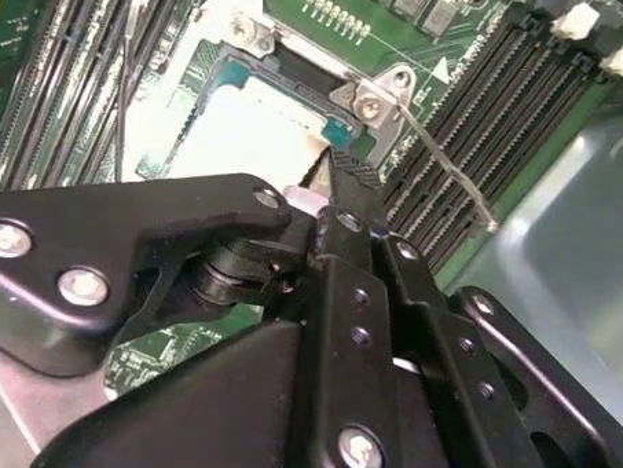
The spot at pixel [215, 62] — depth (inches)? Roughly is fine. 7 in
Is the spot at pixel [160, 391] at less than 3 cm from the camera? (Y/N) N
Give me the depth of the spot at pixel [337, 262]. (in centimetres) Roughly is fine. 10 cm
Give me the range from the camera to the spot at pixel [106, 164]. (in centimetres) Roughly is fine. 18 cm
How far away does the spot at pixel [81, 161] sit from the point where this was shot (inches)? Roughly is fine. 7 in
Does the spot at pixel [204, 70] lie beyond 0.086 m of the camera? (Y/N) Y
